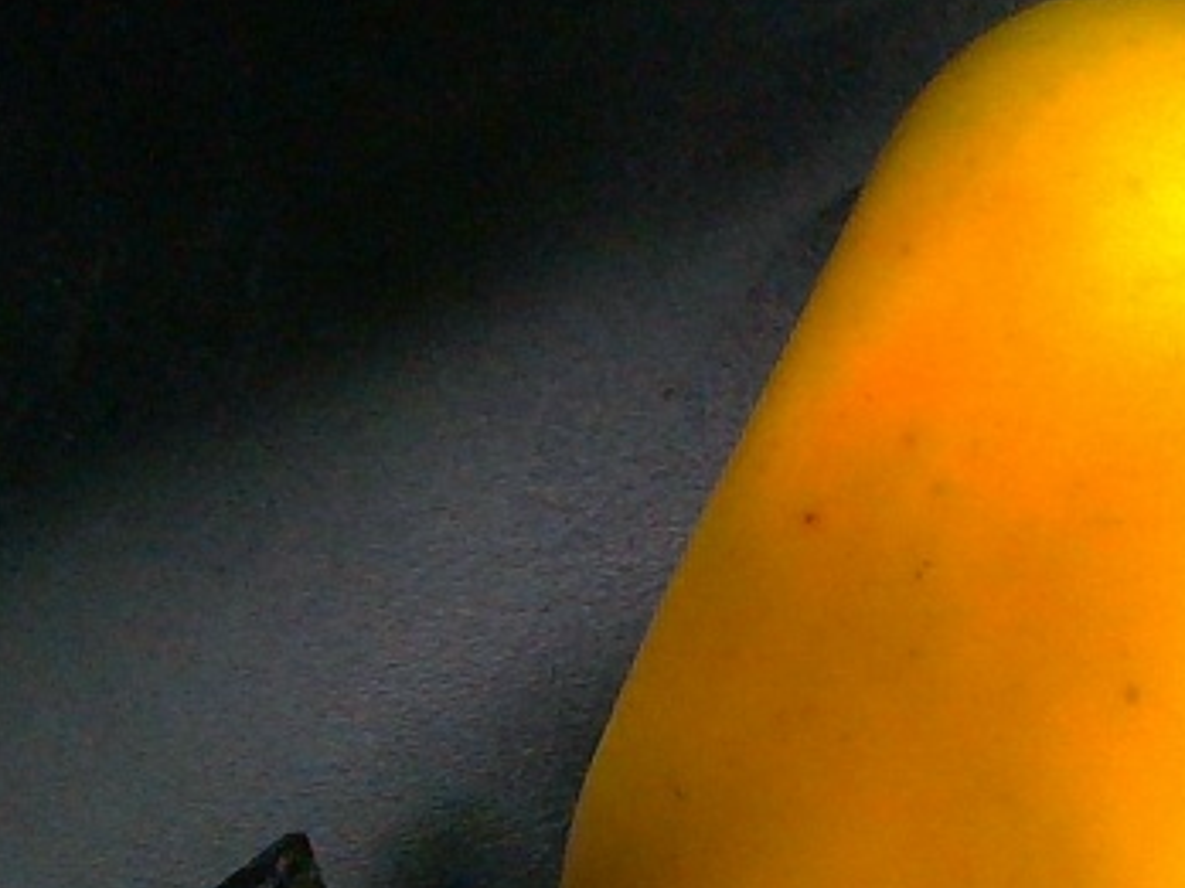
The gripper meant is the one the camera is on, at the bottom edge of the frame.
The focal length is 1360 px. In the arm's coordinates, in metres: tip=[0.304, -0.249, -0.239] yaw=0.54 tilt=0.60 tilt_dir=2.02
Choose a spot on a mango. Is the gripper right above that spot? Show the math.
Mango: pixel (1087, 692)
Where the gripper would land: (854, 872)
Offset right in the picture ≈ 0.007 m
Offset up in the picture ≈ 0.014 m
Picture right, in the arm's axes = (cos(yaw), sin(yaw)) = (cos(0.54), sin(0.54)) = (0.858, 0.514)
Picture up, in the arm's axes = (-sin(yaw), cos(yaw)) = (-0.514, 0.858)
Move = offset right × picture right + offset up × picture up = 0.007 × (0.858, 0.514) + 0.014 × (-0.514, 0.858) = (-0.001, 0.016) m
New position = tip + move = (0.304, -0.249) + (-0.001, 0.016) = (0.303, -0.233) m
Length of the move = √((-0.001)² + 0.016²) = 0.016 m
Lined up (within 0.02 m)? 0.016 < 0.02, so yes
